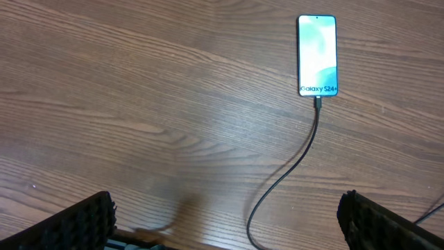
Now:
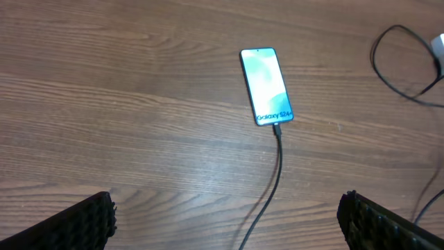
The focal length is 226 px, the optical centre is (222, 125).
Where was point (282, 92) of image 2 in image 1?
[333, 65]
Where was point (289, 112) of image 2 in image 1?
[334, 87]
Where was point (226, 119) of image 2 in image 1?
[271, 85]
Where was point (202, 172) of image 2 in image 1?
[241, 130]
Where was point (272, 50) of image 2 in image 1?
[332, 18]
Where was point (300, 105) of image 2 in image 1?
[347, 81]
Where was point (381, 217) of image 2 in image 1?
on the gripper
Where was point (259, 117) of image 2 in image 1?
[302, 88]
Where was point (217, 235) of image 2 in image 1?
[244, 183]
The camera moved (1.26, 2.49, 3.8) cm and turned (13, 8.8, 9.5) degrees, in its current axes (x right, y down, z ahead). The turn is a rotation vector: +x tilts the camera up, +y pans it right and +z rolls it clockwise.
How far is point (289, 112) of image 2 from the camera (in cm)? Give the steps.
Match in image 1: (334, 87)
Lens distortion: small
With the camera's turn undone = (334, 87) rotated by (-13, -8.8, -9.5) degrees = (289, 125)
Parallax in y = 125 - 112 = 13 px
Pixels from centre = 125 - 125 = 0 px
Depth = (focal length * move down - pixels from centre * move ahead) / parallax = (226 * 2.49 - 0 * 3.8) / 13 = (562.74 - 0) / 13 = 562.74 / 13 = 43.3 cm
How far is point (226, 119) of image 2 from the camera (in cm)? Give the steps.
Match in image 1: (271, 85)
Lens distortion: small
With the camera's turn undone = (271, 85) rotated by (-13, -8.8, -9.5) degrees = (232, 132)
Parallax in y = 132 - 119 = 13 px
Pixels from centre = 132 - 125 = 7 px
Depth = (focal length * move down - pixels from centre * move ahead) / parallax = (226 * 2.49 - 7 * 3.8) / 13 = (562.74 - 26.6) / 13 = 536.14 / 13 = 41.2 cm
